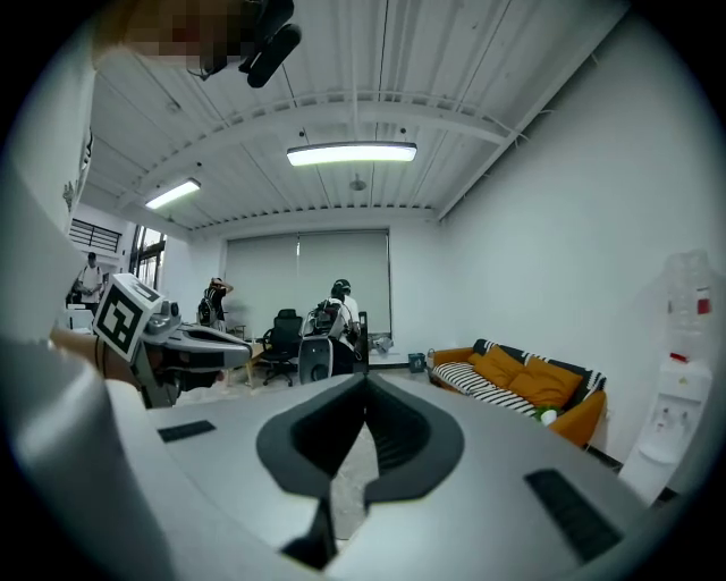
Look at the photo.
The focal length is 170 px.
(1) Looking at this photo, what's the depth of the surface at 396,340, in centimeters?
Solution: About 303.8cm
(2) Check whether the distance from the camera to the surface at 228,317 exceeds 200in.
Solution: No
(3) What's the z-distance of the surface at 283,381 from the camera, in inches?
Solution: About 93.7in
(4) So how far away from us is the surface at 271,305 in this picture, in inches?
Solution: About 126.3in
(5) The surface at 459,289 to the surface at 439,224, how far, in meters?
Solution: About 1.416m
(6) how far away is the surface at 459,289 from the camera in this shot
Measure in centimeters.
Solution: About 272.4cm
